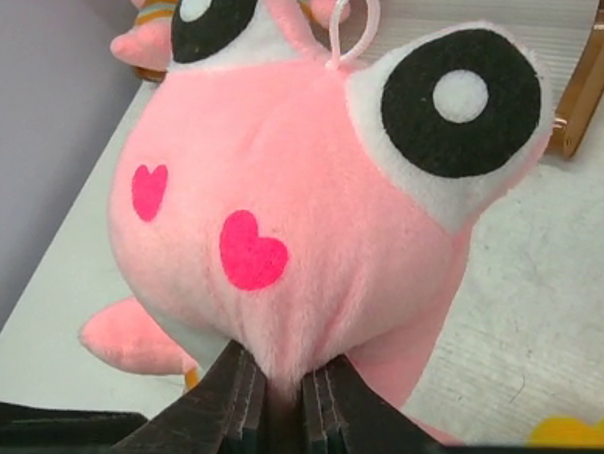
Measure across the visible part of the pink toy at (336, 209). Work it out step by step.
True size ≈ 8.1 cm
Opposite edges: (133, 132), (467, 259)
Apparent size = √((467 - 133)² + (259 - 132)²) = 357 px
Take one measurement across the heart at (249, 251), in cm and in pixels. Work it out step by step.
True size ≈ 1.0 cm
Opposite edges: (226, 277), (263, 236)
Apparent size = √((263 - 226)² + (277 - 236)²) = 55 px
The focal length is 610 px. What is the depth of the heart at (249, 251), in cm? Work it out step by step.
Distance = focal length × true size / apparent size = 610 × 1.0 / 55 = 11.1 cm
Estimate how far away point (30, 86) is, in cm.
65.0
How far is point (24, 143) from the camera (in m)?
0.67
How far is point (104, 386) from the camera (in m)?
0.58
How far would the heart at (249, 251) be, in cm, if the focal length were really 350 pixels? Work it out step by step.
Distance = focal length × true size / apparent size = 350 × 1.0 / 55 = 6.4 cm
